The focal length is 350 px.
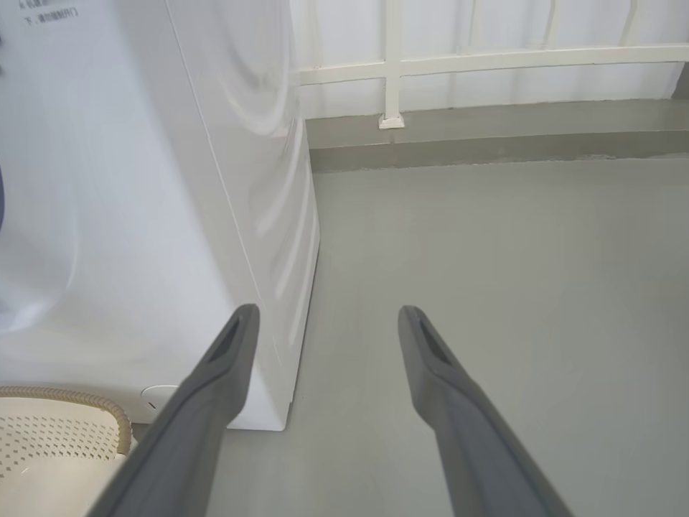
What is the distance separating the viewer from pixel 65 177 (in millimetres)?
221

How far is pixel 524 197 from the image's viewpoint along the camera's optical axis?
0.88m

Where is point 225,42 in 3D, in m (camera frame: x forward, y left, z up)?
(0.281, 0.095, 0.170)

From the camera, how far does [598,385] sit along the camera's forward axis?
18.89 inches

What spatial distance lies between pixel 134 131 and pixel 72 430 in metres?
0.41

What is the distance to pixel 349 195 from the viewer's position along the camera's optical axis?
3.172 ft

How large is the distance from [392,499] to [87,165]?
432 millimetres

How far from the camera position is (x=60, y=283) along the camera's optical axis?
283 millimetres

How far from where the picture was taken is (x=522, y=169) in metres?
0.99

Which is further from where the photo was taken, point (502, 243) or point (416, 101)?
point (416, 101)

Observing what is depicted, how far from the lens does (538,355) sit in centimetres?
52.7

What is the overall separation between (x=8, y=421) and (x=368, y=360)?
0.49m

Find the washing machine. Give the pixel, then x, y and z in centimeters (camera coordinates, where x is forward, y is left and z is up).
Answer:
(146,215), at (23.1, 13.4, 3.0)

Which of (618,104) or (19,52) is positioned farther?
(618,104)

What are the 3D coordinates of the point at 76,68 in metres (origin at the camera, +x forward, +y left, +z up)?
(0.178, 0.140, 0.100)

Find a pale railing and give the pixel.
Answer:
(391, 64)

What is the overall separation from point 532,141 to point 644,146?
287mm

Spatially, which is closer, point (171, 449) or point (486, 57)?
point (171, 449)

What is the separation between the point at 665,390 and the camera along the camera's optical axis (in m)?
0.47
